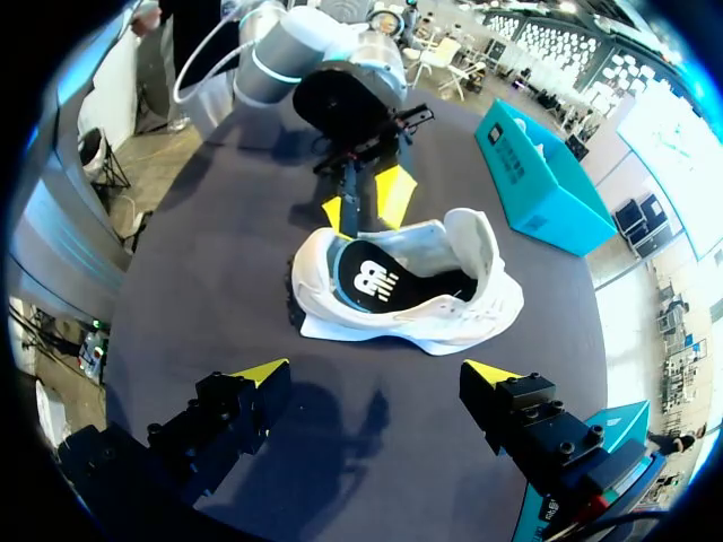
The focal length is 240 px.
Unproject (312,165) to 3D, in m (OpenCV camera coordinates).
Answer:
(-0.108, -0.186, 0.354)

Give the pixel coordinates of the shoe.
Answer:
(475, 303)

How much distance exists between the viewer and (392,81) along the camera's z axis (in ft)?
0.682

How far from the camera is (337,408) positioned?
224 millimetres

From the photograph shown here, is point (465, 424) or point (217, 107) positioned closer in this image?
point (465, 424)

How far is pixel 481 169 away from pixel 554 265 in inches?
10.77

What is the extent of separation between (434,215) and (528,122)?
20.07 inches

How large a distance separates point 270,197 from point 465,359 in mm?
353

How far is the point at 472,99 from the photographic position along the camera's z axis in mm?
2917

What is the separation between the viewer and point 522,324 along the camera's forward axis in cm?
32.6

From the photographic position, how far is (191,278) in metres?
0.235

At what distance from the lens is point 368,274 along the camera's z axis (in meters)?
0.203

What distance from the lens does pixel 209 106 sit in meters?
0.558

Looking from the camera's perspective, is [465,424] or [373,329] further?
[465,424]

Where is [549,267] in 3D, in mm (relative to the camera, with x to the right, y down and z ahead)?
(361, -22, 404)

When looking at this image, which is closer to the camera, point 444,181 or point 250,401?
point 250,401

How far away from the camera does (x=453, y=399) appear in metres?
0.255

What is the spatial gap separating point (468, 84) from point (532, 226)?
4636mm
